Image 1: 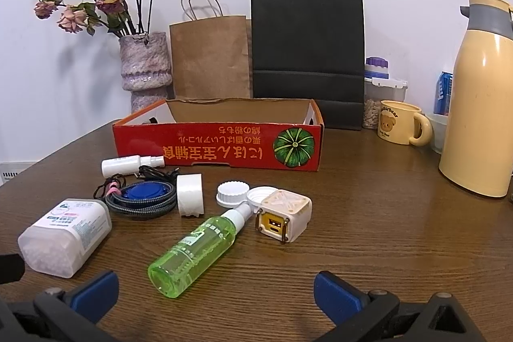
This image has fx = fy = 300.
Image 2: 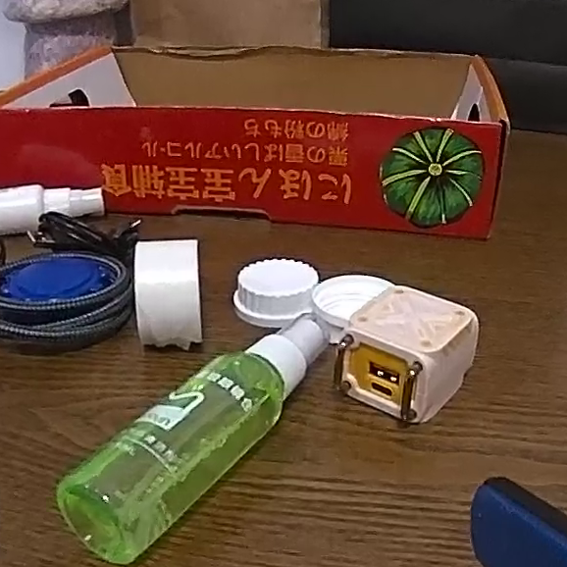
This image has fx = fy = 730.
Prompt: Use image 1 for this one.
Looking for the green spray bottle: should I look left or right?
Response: Left

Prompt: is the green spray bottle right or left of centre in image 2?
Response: Left

